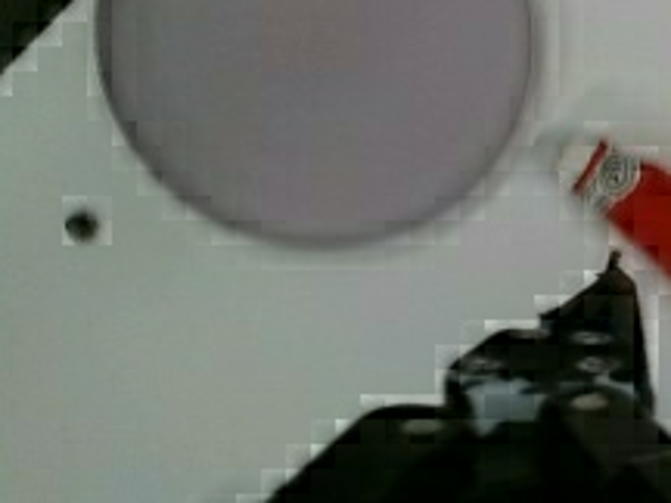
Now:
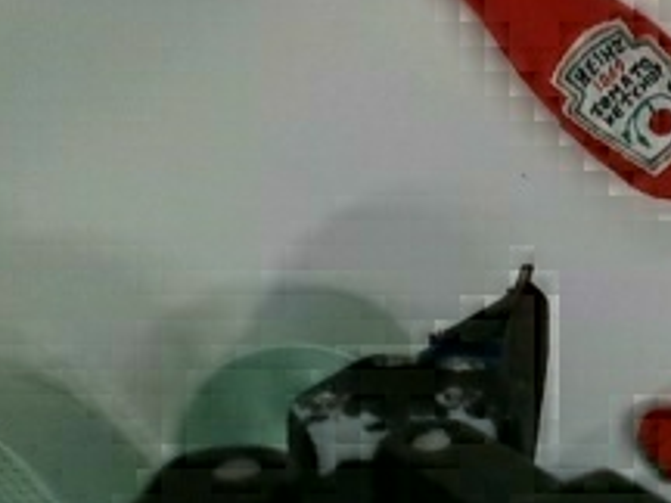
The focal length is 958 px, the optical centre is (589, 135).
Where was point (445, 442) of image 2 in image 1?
on the gripper
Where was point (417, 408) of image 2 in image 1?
on the gripper
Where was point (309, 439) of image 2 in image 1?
on the gripper
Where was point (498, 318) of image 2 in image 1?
on the gripper
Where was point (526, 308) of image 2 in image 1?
on the gripper
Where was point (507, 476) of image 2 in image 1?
on the gripper
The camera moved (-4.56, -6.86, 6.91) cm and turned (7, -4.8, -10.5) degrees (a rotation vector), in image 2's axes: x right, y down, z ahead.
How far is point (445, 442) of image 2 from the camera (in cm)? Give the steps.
In image 1: it moves with the camera, so can't triangulate
Depth ≈ 10.0 cm
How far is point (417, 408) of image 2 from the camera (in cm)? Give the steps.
In image 1: it moves with the camera, so can't triangulate
Depth ≈ 11.2 cm
